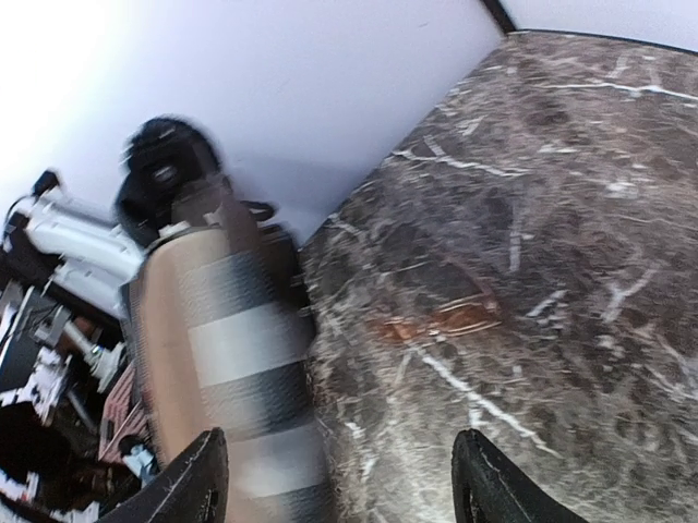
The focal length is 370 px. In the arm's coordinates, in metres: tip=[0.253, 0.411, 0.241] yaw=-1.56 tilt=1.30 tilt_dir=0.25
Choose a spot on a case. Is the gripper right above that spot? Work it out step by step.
Case: pixel (235, 360)
Spot straight below the gripper: (542, 489)
Gap right in the picture ≈ -0.053 m
Gap up in the picture ≈ 0.046 m
Picture right, in the arm's axes = (cos(yaw), sin(yaw)) = (cos(-1.56), sin(-1.56)) = (0.011, -1.000)
Picture up, in the arm's axes = (-sin(yaw), cos(yaw)) = (1.000, 0.011)
Move = gap right × picture right + gap up × picture up = -0.053 × (0.011, -1.000) + 0.046 × (1.000, 0.011) = (0.045, 0.054) m
New position = tip + move = (0.253, 0.411) + (0.045, 0.054) = (0.298, 0.465) m
Length of the move = √(0.045² + 0.054²) = 0.070 m
Lined up (within 0.02 m)? 0.070 ≥ 0.02, so no
